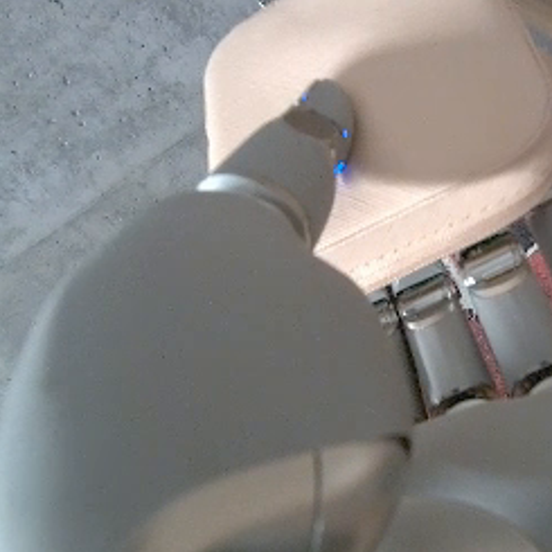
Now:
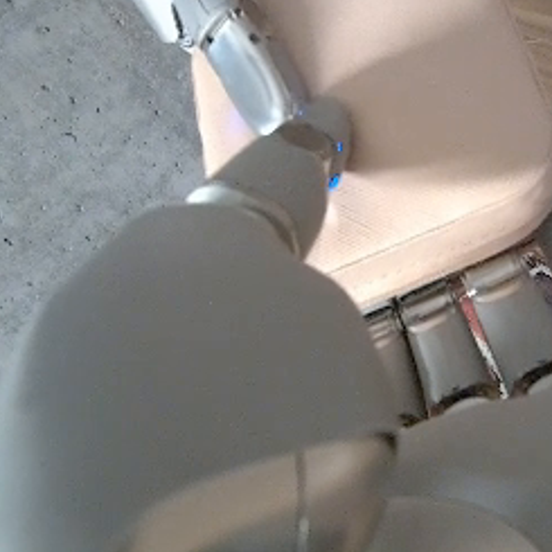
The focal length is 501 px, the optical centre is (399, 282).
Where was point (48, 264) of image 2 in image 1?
[33, 134]
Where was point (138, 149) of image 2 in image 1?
[127, 27]
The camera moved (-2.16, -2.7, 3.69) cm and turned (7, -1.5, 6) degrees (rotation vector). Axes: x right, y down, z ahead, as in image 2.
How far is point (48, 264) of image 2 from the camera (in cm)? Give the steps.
In image 1: (33, 134)
Lens distortion: small, but non-square pixels can throw off triangulation
Depth by eye ≈ 71.5 cm
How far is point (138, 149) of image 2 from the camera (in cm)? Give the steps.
In image 1: (127, 27)
Lens distortion: small, but non-square pixels can throw off triangulation
Depth by eye ≈ 70.1 cm
